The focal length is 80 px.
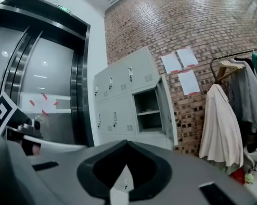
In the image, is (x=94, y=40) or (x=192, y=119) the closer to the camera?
(x=192, y=119)

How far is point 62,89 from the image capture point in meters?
0.911

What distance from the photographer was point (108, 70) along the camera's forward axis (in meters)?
0.992

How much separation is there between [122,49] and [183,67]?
3.993 feet

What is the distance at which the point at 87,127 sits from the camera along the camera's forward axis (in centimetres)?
93.1

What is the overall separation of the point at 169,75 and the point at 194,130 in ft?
2.633

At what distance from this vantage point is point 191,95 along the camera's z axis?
83.4 cm

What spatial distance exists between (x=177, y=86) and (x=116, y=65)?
836 millimetres

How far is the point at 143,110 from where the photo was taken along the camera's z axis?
1.032m

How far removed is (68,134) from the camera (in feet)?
2.796

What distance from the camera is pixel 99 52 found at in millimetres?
1459

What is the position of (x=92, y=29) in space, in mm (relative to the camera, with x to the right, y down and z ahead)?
(-917, -1861, 1408)

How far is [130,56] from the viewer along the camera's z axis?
32.03 inches

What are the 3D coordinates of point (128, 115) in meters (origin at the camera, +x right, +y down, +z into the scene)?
(0.003, 0.140, 0.801)

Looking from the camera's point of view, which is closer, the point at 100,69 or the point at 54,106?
the point at 54,106

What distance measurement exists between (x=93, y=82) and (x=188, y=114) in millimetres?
1431

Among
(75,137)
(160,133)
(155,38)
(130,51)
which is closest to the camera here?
(160,133)
